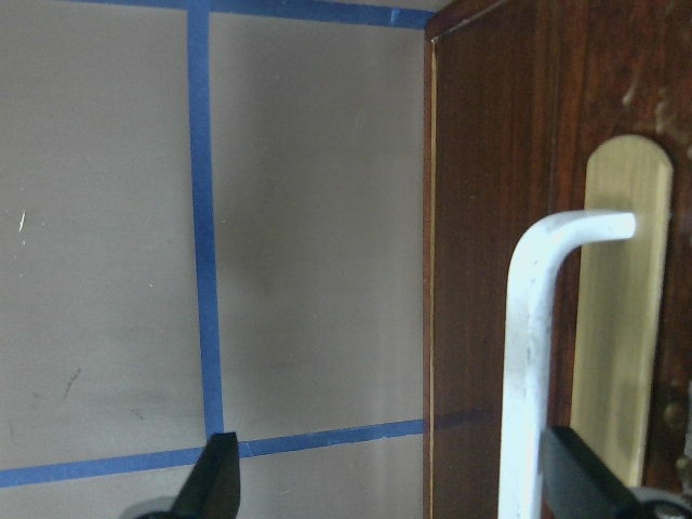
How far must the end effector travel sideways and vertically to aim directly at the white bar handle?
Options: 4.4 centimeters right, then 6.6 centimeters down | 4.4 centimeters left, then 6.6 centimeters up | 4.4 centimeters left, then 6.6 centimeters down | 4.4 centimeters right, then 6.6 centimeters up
4.4 centimeters right, then 6.6 centimeters up
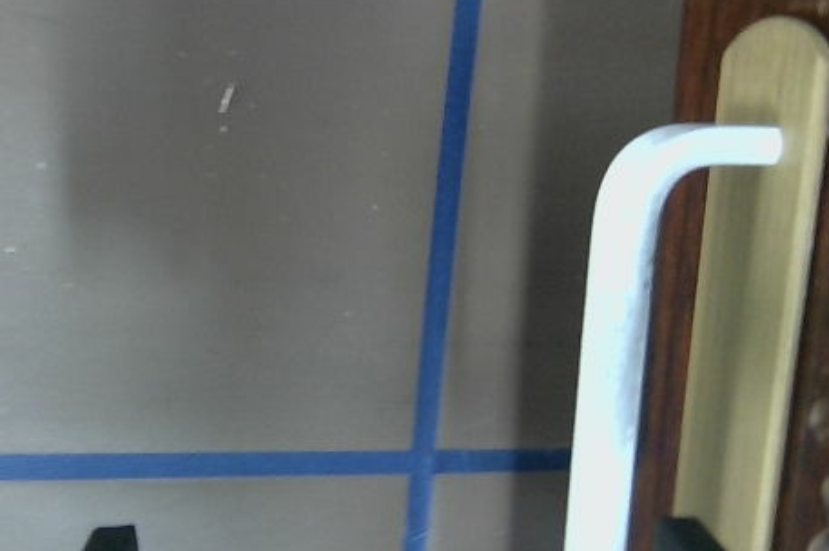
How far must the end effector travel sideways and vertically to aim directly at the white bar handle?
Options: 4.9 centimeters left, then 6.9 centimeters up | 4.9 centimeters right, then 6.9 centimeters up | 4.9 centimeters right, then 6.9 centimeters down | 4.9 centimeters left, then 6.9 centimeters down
4.9 centimeters right, then 6.9 centimeters up
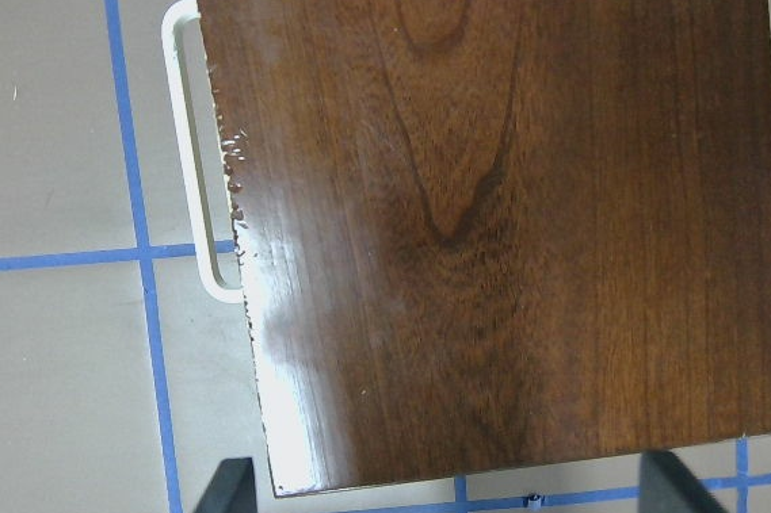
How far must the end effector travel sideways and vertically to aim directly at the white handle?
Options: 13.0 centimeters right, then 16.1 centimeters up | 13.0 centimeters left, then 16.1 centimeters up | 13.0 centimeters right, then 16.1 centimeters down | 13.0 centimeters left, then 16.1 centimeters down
13.0 centimeters left, then 16.1 centimeters up
